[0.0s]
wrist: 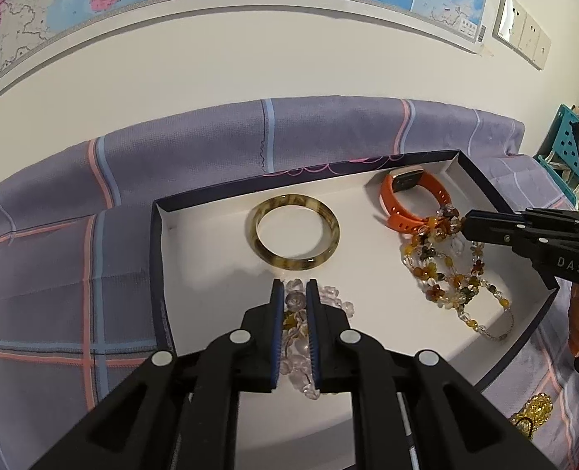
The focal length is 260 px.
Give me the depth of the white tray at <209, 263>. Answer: The distance between the lens and the white tray at <209, 263> is 16.2 cm.
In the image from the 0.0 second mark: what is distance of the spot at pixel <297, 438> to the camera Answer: The spot at pixel <297, 438> sits 10.5 cm from the camera.
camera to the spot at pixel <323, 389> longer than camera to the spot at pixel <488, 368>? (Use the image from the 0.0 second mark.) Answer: no
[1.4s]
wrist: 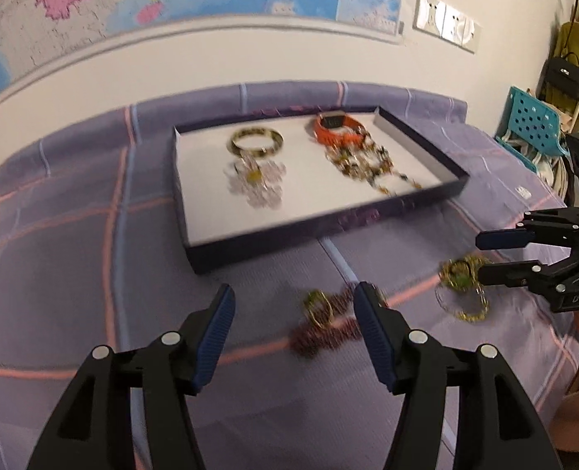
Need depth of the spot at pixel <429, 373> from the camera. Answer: The spot at pixel <429, 373> lies at roughly 5.7 cm from the camera.
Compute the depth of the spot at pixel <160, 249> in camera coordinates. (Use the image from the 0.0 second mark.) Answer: The camera depth at the spot at pixel <160, 249> is 14.6 cm.
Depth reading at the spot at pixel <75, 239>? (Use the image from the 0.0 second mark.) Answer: The estimated depth of the spot at pixel <75, 239> from the camera is 15.5 cm.
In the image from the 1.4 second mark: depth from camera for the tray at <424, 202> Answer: The distance from the camera to the tray at <424, 202> comes out to 22.3 cm.
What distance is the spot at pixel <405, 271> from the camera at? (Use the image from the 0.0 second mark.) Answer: The depth of the spot at pixel <405, 271> is 16.9 cm.
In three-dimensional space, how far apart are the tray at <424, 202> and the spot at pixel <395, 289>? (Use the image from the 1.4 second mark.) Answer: A straight line from the tray at <424, 202> to the spot at pixel <395, 289> would be 10.3 cm long.
